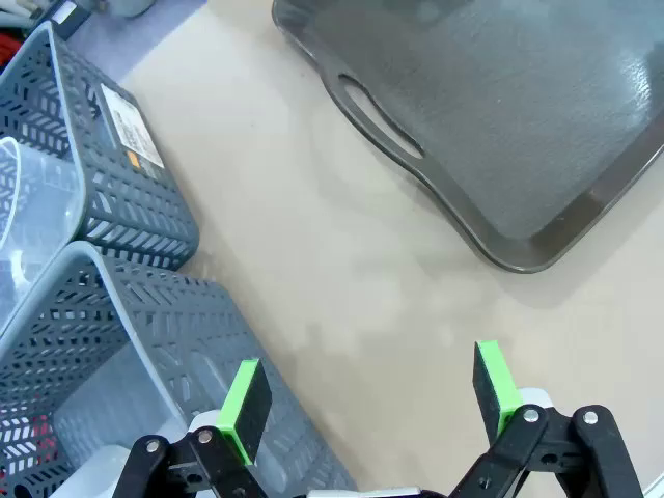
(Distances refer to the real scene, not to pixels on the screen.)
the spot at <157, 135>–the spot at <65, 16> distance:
2.551 metres
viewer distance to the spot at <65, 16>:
1.640 metres
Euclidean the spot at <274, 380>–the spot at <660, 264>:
0.291 metres
